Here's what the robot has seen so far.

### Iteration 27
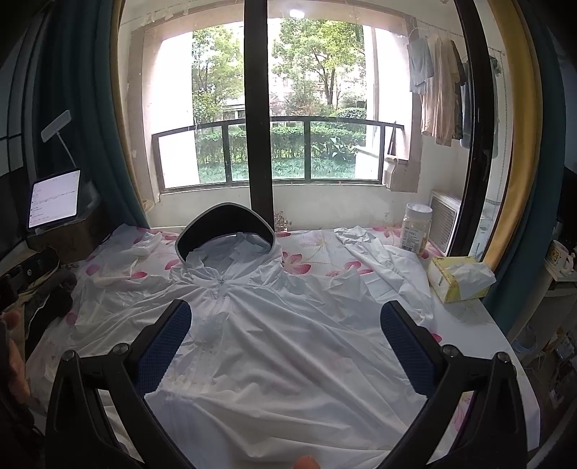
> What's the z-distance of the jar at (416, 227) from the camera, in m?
Roughly 0.43 meters.
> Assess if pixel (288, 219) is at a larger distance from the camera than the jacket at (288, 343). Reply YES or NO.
YES.

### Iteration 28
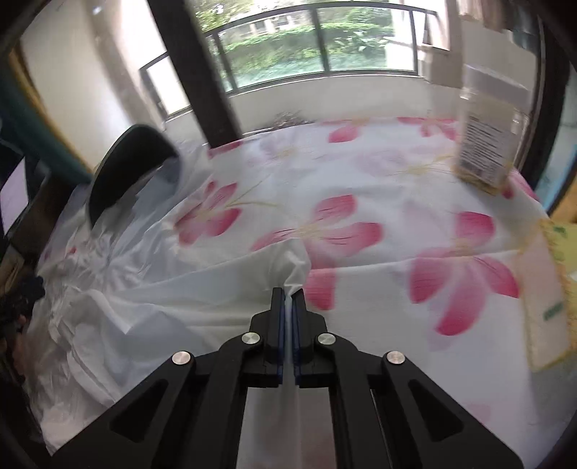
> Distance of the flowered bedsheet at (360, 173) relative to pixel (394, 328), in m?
Roughly 0.14 meters.
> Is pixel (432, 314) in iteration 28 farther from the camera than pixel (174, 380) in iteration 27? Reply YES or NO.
NO.
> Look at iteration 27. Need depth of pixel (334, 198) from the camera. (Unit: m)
Roughly 2.00 meters.
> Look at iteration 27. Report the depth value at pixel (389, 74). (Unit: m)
Roughly 1.51 meters.
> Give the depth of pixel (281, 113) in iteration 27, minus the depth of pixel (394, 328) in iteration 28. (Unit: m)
1.64 meters.
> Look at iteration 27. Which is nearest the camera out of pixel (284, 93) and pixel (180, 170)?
Pixel (284, 93).
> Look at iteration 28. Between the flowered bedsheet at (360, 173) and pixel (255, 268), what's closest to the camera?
Pixel (255, 268).
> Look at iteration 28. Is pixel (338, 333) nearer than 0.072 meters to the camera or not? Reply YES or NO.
NO.
